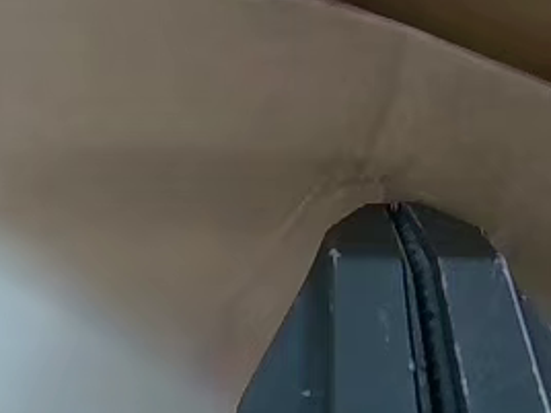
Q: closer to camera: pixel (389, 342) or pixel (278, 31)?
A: pixel (389, 342)
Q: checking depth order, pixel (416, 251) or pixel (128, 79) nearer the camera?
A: pixel (416, 251)
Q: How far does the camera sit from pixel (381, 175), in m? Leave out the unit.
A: 0.093
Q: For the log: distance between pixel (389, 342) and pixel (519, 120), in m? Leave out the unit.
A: 0.032
